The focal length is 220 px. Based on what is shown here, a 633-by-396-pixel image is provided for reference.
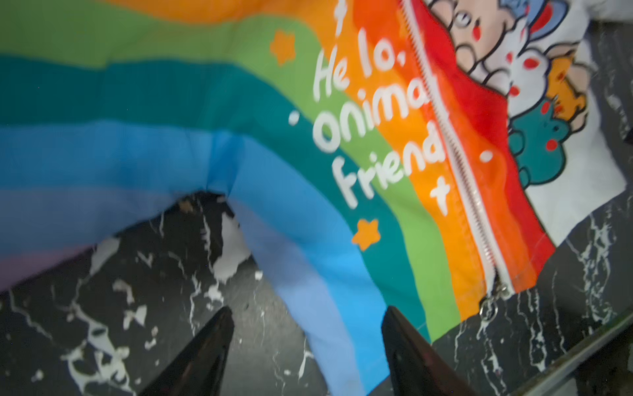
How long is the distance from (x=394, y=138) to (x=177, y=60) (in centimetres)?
15.0

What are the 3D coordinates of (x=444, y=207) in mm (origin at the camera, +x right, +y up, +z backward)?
(110, -10, -181)

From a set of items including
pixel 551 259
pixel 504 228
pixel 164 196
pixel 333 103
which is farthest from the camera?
pixel 551 259

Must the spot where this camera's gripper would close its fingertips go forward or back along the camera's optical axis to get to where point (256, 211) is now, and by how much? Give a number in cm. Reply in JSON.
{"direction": "forward", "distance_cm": 4.6}

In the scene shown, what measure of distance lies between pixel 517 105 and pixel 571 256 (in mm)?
176

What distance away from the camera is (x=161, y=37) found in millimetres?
126

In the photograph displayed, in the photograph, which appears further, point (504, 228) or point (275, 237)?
point (504, 228)

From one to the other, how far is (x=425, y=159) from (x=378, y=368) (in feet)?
0.505

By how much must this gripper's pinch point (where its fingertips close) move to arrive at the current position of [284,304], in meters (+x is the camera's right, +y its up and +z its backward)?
(-0.019, -0.025, -0.065)

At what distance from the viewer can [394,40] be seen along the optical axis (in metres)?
0.164

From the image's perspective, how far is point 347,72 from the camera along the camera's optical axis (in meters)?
0.155

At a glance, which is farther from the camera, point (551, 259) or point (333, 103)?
point (551, 259)

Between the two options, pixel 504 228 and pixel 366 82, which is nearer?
pixel 366 82

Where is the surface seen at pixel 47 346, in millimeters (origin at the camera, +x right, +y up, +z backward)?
(-149, -81, -125)

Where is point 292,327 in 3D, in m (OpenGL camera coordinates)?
(-0.013, -0.091, -0.161)

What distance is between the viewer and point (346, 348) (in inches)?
6.19

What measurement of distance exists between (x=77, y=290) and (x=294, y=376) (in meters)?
0.147

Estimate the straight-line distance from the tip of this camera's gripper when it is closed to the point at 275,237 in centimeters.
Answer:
5.9

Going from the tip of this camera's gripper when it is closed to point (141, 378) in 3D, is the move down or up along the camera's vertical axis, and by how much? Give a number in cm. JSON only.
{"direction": "down", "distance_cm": 5.7}

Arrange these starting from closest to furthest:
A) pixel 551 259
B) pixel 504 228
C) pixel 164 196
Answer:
pixel 164 196
pixel 504 228
pixel 551 259

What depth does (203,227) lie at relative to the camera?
0.147 metres

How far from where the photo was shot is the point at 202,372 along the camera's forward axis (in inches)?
2.62

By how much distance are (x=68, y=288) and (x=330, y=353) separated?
0.165m

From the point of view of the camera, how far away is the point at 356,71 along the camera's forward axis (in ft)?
0.515

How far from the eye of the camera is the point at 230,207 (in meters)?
0.151

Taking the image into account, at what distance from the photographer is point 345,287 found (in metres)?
0.155

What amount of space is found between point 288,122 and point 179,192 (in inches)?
3.12
